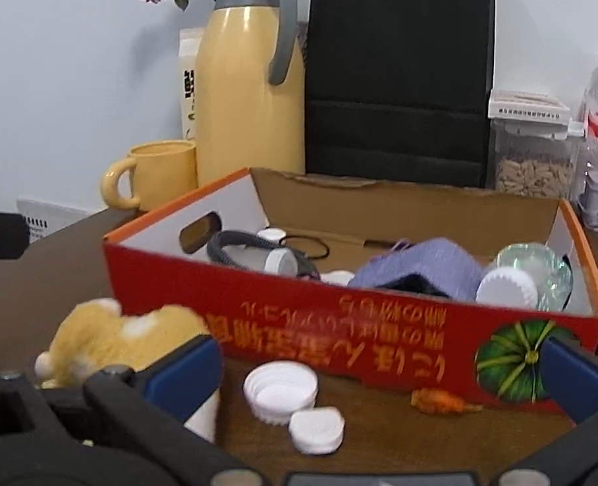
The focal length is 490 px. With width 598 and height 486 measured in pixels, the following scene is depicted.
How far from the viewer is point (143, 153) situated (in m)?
0.647

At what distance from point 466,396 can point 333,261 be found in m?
0.223

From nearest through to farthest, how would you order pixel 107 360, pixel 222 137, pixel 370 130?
1. pixel 107 360
2. pixel 222 137
3. pixel 370 130

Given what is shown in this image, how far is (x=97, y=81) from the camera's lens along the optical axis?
0.982m

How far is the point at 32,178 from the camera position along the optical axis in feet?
3.941

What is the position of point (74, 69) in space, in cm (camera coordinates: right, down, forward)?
(-53.9, -38.9, 100.8)

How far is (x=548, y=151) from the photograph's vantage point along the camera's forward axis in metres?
0.527

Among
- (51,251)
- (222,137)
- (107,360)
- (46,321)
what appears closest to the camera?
(107,360)

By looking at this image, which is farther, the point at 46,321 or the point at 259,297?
the point at 46,321

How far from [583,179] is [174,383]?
61.9cm

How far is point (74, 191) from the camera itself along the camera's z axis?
113.0 cm

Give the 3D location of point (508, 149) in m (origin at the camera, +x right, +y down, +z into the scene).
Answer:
(0.255, -0.115, 0.554)

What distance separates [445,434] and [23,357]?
0.295m

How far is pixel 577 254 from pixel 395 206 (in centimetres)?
19.9

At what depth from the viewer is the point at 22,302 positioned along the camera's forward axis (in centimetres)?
39.9

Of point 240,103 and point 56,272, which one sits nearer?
point 56,272

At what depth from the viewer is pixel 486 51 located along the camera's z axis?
0.530 metres

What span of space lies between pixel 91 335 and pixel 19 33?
1.193 meters

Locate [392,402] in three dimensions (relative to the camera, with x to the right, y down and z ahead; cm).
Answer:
(5.3, 9.4, 27.3)

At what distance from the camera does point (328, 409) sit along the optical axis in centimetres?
25.5

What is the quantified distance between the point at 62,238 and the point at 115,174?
10.3 centimetres

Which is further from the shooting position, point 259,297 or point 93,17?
point 93,17

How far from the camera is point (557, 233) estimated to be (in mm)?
388
